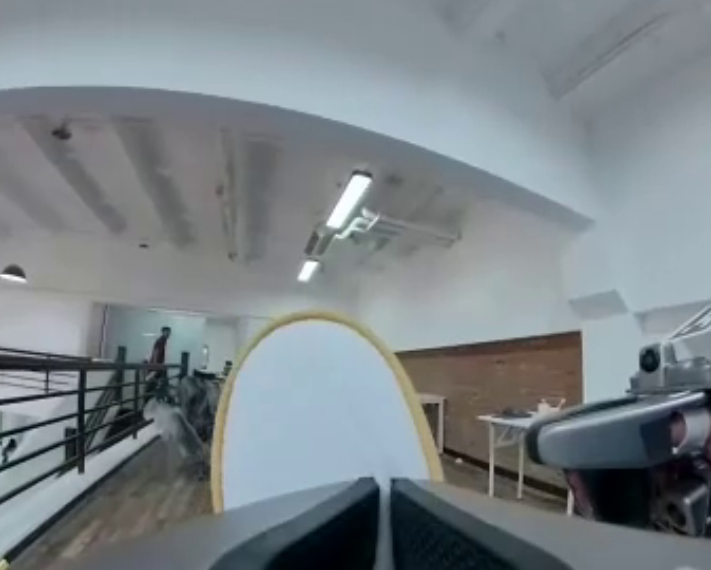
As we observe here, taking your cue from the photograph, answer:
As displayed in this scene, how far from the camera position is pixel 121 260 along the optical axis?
543.8 centimetres

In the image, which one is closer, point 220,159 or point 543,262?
point 543,262

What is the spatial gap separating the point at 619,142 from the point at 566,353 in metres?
1.736

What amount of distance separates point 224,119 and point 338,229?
2.673m

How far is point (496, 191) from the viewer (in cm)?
173.9

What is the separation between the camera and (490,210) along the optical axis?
338.1 centimetres

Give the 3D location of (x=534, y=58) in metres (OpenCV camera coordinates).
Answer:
(1.284, -1.738, 1.936)

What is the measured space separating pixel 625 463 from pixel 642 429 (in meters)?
0.020

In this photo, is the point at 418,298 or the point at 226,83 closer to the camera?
the point at 226,83

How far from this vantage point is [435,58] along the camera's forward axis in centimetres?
172.5

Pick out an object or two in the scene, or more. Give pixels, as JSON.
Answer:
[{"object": "tan-edged sole", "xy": [311, 412]}]

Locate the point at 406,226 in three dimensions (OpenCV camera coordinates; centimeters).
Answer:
(58.8, -69.0, 370.2)

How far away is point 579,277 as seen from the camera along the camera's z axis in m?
1.963

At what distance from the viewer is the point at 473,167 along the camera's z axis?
61.81 inches

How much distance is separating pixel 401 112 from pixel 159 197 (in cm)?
442.3

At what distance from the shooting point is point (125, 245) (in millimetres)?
5492

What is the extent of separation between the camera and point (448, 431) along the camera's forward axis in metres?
3.635

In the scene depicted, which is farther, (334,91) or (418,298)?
(418,298)
